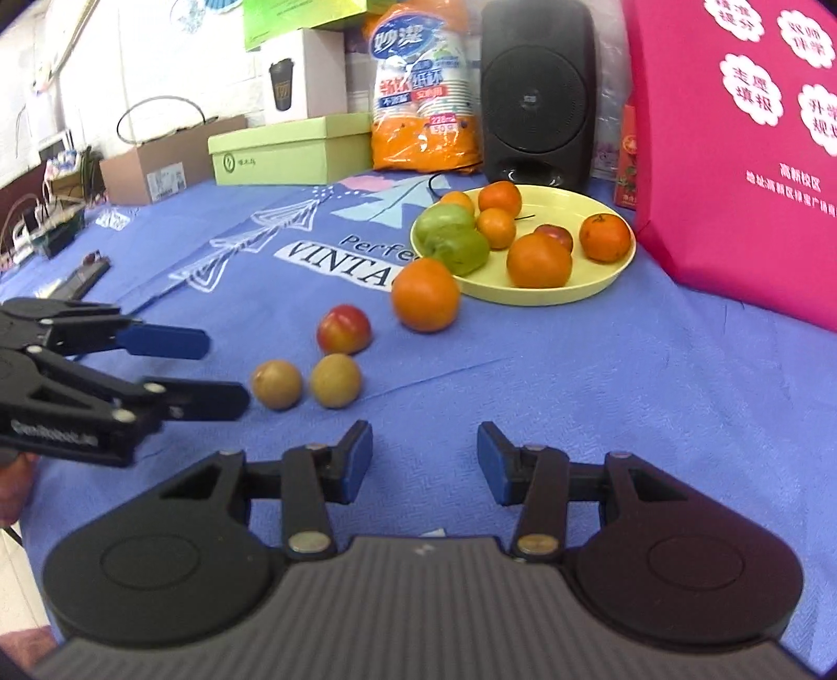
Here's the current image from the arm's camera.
1. Hit the yellow plate at (556, 206) sideways toward the nearest side edge of the frame. Which way is that, left or right?
[A] right
[B] left
A
2. Reading the picture upward from its lower edge, which comes last, the black speaker or the big orange at (425, 291)?
[A] the big orange
[B] the black speaker
B
